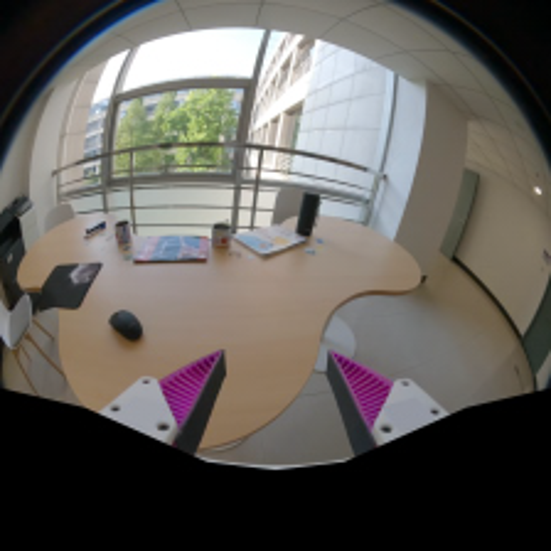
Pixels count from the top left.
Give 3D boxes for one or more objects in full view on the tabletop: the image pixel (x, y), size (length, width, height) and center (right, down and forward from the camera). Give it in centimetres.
black computer mouse: [124, 323]; [10.5, 5.5, 3.6]; [-35.0, 11.7, 40.4] cm

